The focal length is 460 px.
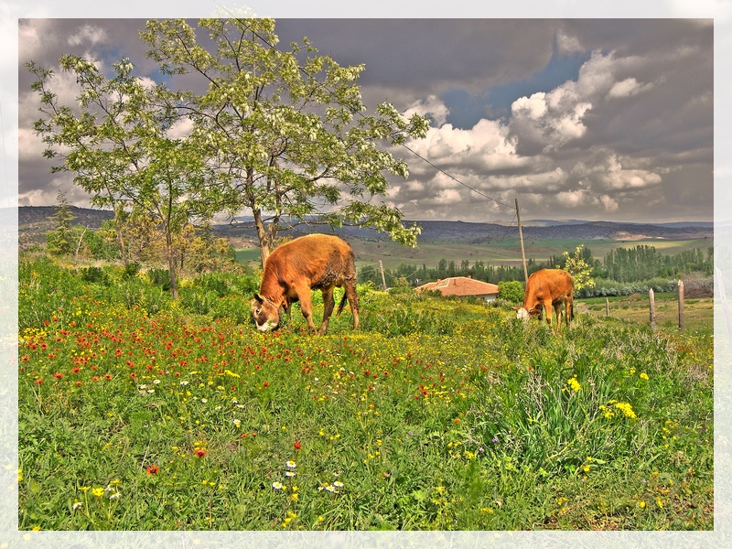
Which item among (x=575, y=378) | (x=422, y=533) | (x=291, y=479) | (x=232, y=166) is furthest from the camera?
(x=232, y=166)

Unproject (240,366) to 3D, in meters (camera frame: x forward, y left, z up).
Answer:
(6.97, 1.90, -1.39)

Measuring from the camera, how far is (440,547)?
145 inches

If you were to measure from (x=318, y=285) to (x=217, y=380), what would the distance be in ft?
22.6

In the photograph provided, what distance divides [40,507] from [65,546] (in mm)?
535

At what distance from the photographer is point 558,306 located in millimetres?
20750

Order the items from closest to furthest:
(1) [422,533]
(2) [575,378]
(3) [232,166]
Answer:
(1) [422,533]
(2) [575,378]
(3) [232,166]

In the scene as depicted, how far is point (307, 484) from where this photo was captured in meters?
4.42

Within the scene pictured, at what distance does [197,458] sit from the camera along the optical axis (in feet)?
15.6

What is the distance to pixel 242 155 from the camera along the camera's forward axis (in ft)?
61.9

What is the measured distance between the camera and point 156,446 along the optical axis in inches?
199

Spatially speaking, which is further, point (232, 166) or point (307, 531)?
point (232, 166)

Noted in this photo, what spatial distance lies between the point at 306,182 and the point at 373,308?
654 cm

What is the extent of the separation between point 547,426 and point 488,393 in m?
1.14

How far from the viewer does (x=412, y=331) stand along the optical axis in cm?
1399

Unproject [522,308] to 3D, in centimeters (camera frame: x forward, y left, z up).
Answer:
(1748, -591, -130)

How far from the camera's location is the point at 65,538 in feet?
11.7

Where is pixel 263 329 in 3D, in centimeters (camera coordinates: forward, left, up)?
(1150, 254, -138)

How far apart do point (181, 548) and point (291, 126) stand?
17.8 meters

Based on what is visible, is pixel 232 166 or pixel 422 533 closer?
pixel 422 533

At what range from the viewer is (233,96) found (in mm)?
19141

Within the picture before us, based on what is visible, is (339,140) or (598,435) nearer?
(598,435)

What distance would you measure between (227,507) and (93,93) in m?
23.2
